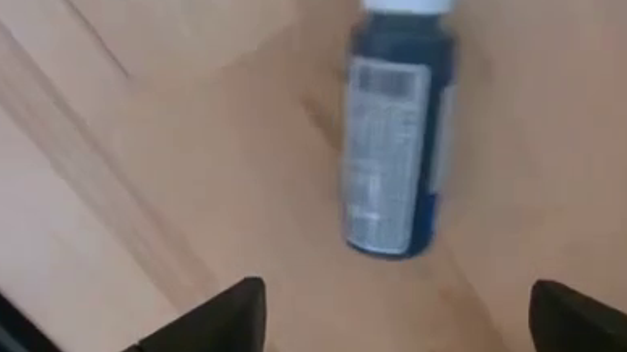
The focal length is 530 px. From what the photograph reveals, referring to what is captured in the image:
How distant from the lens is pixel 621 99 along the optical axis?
17.2cm

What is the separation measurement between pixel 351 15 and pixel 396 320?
12.4cm

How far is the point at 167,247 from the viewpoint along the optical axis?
0.22 m

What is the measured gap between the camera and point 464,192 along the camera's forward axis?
0.630ft

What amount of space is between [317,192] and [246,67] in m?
0.05

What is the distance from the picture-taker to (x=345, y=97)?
0.18 metres

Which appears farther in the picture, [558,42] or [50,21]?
[50,21]

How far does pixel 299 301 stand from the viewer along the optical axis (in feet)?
0.72

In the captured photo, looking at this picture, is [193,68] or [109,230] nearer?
[193,68]

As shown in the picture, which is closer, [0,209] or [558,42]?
[558,42]

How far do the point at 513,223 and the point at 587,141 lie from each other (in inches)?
1.57

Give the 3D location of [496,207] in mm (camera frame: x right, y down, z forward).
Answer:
(69, 12, 193)

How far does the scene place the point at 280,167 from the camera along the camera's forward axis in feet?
0.65

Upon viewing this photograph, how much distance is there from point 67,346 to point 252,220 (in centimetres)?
11.4

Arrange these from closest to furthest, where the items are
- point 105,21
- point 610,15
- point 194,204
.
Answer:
point 610,15
point 105,21
point 194,204

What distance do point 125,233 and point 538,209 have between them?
0.16 meters

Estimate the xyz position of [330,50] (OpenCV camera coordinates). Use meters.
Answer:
(0.006, -0.042, 0.179)

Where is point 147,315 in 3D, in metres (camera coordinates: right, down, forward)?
(-0.072, 0.061, 0.232)

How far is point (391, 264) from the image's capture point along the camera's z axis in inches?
8.16

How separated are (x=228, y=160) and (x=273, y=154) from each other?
0.69 inches

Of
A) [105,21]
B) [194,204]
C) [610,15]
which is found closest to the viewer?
[610,15]

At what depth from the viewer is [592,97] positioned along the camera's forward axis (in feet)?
0.57

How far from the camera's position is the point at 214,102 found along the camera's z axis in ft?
0.63
